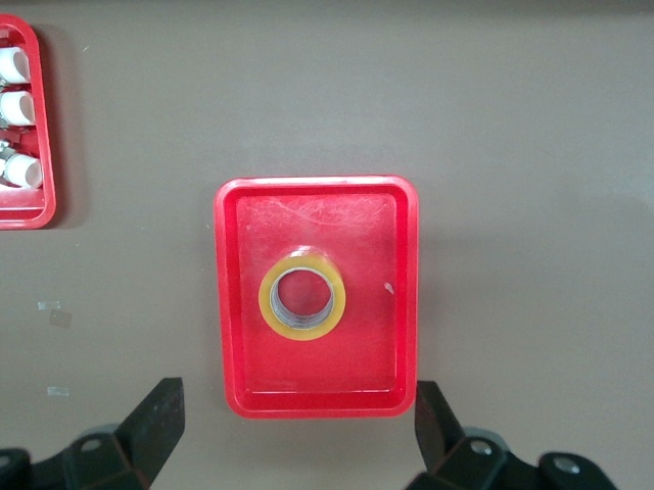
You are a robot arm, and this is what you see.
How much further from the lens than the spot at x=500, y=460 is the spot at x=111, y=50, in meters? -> Approx. 0.416 m.
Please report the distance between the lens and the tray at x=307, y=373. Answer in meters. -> Approx. 0.571 m.
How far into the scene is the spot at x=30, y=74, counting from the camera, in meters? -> Approx. 0.496 m.
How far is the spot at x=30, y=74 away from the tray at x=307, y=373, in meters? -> Approx. 0.536 m.
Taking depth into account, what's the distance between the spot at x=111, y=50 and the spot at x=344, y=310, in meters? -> Approx. 0.468 m.
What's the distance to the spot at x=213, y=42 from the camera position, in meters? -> Approx. 0.514 m.
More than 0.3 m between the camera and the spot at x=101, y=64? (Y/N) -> Y.
